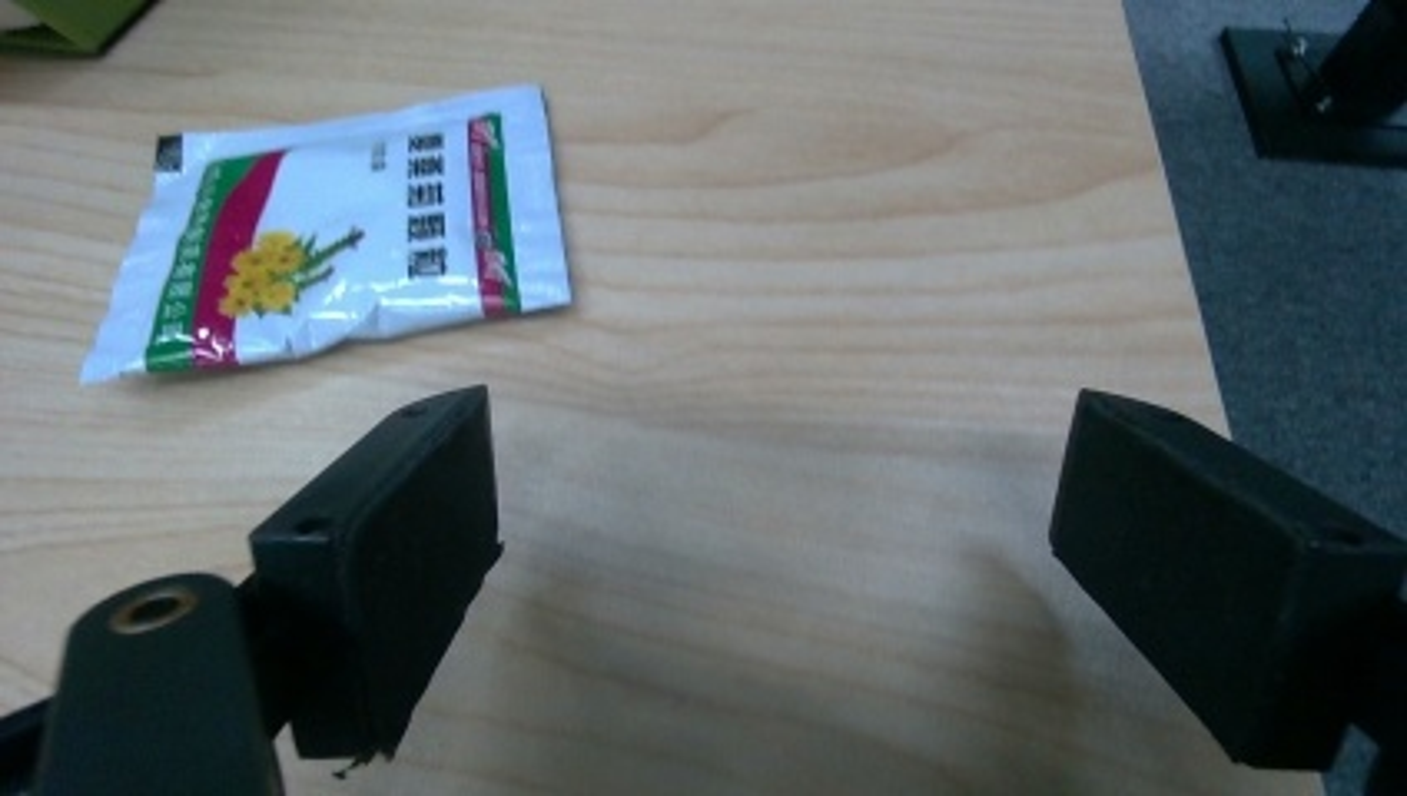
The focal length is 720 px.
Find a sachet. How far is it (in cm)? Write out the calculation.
Pixel: (340, 233)
Opposite edges: (121, 263), (558, 200)
Size in pixels = sqrt((558 - 121)^2 + (263 - 200)^2) = 442 px
Physical size: about 8.4 cm
Depth = focal length * physical size / size in pixels = 720 * 8.4 / 442 = 13.7 cm
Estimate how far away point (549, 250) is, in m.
0.14
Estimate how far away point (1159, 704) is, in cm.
9.7
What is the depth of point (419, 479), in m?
0.07
